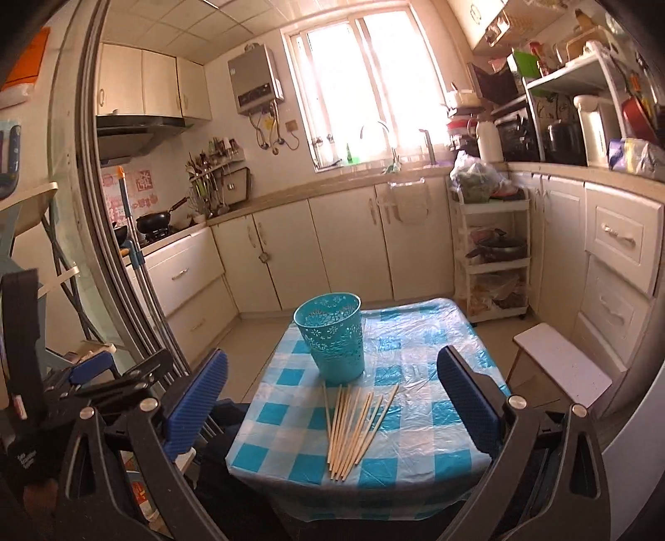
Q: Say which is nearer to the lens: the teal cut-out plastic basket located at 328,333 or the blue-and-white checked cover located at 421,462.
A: The blue-and-white checked cover is closest.
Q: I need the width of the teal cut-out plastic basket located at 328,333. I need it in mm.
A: That'd be about 111 mm.
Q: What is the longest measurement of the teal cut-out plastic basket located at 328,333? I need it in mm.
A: I'd guess 194 mm.
